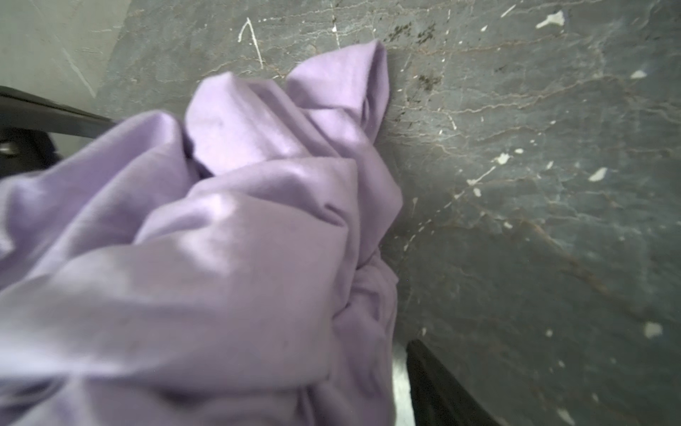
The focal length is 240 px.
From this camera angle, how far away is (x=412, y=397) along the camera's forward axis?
89mm

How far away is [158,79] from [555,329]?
0.46 meters

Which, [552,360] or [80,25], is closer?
[552,360]

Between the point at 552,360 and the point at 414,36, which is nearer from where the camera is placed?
the point at 552,360

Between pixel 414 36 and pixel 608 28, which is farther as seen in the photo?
pixel 414 36

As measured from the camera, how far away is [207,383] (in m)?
0.06

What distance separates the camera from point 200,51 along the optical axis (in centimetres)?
28.5

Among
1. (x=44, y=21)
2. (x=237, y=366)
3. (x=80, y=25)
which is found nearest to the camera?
(x=237, y=366)

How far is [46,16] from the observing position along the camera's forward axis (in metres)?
0.41

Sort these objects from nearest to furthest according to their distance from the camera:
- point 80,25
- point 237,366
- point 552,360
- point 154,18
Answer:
point 237,366 < point 552,360 < point 154,18 < point 80,25

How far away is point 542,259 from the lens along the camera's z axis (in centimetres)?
11.4

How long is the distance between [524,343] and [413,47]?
0.17 meters

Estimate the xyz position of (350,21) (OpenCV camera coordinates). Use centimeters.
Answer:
(1.9, -14.1, 18.6)

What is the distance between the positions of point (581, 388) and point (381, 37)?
213 mm

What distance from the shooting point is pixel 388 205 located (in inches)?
5.10

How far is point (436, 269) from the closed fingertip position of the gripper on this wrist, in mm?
78

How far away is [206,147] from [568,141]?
0.18 m

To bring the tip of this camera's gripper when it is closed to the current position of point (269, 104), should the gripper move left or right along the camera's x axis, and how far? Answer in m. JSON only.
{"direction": "left", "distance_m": 0.029}

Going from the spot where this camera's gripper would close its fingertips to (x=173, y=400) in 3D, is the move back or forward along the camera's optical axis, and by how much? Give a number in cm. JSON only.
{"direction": "back", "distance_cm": 3.3}

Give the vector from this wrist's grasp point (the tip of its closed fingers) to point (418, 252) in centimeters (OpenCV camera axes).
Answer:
(5.5, -2.8, 4.6)

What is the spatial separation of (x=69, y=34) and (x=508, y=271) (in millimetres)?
727

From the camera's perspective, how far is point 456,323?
0.13 m

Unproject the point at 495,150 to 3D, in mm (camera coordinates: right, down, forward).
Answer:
(92, -32, 130)

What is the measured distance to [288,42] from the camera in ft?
0.71

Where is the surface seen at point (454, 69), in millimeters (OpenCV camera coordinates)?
(78, -82, 145)

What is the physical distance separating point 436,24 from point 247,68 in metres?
0.17

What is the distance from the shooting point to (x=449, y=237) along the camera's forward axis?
0.439 ft
